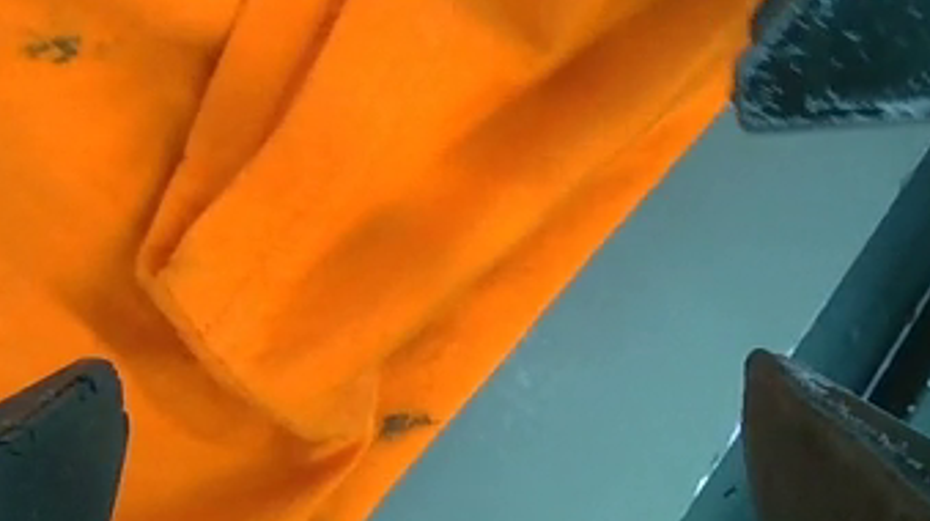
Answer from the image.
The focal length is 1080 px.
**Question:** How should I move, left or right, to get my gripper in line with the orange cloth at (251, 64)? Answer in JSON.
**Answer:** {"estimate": "left"}

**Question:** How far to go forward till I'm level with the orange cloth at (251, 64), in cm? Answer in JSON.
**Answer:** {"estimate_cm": 7.9}

